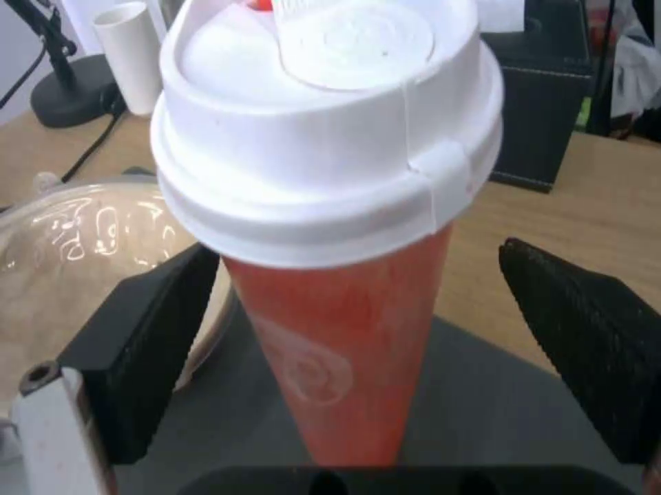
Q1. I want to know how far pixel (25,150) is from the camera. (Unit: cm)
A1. 46.9 centimetres

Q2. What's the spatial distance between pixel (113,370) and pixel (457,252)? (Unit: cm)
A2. 27.5 centimetres

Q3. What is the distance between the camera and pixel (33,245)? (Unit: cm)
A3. 26.1 centimetres

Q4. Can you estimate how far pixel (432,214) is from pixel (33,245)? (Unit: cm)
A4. 32.1 centimetres

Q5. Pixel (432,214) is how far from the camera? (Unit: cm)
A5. 6.3 centimetres

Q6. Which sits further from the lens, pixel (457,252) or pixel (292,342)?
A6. pixel (457,252)

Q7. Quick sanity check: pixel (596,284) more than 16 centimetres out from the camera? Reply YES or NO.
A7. NO

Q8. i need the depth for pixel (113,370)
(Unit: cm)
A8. 6.9 centimetres

